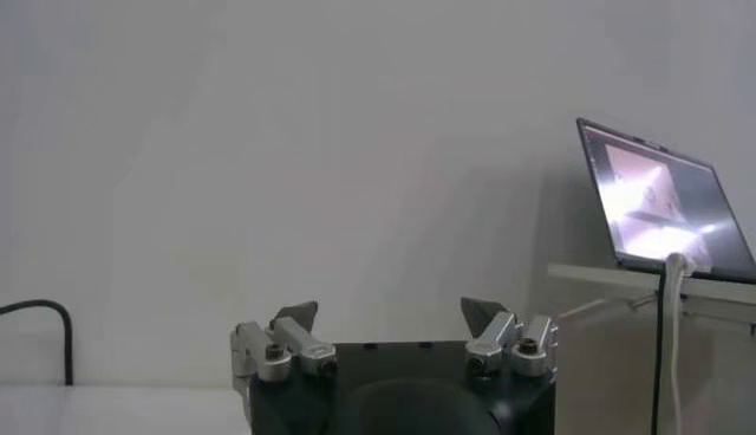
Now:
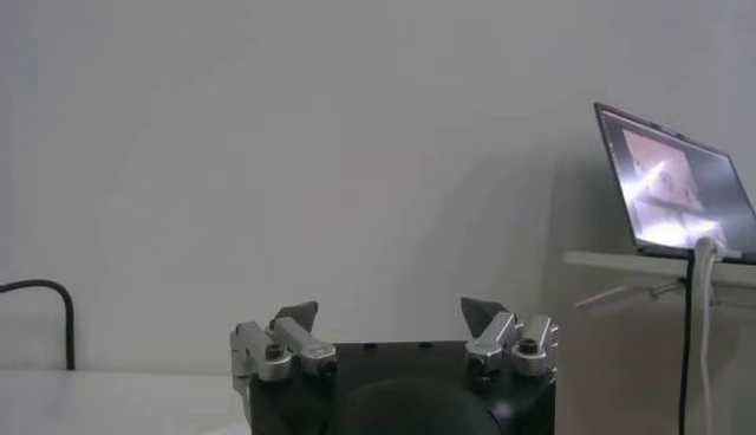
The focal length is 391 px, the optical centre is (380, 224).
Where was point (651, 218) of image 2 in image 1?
[632, 231]
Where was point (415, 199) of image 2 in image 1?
[403, 214]
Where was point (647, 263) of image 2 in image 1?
[625, 276]
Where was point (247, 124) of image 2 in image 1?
[239, 146]
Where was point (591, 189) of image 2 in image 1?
[576, 202]
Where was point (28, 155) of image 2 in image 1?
[30, 179]
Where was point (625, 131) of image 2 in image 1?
[607, 146]
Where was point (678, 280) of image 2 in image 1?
[655, 293]
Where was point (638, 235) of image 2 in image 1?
[618, 249]
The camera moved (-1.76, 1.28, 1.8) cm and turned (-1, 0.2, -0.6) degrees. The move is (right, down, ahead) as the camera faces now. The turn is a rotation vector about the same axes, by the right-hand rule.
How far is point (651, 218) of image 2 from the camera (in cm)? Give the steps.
In image 1: (632, 231)
Lens distortion: small
With the camera's turn undone = (632, 231) rotated by (1, -0.2, 0.6) degrees = (630, 227)
Shift in x = 630 − 651 = -21 px
Pixels from centre = 630 − 380 = 250 px
Depth = (focal length × move right − pixels from centre × move ahead) / shift = (391 × (-1.76) − 250 × 1.8) / (-21) = (-688.16 − 450) / (-21) = -1138.16 / (-21) = 54.2 cm
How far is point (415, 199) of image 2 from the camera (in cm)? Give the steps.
In image 1: (403, 214)
Lens distortion: small
With the camera's turn undone = (403, 214) rotated by (1, -0.2, 0.6) degrees = (402, 207)
Shift in x = 402 − 415 = -13 px
Pixels from centre = 402 − 380 = 22 px
Depth = (focal length × move right − pixels from centre × move ahead) / shift = (391 × (-1.76) − 22 × 1.8) / (-13) = (-688.16 − 39.6) / (-13) = -727.76 / (-13) = 56.0 cm
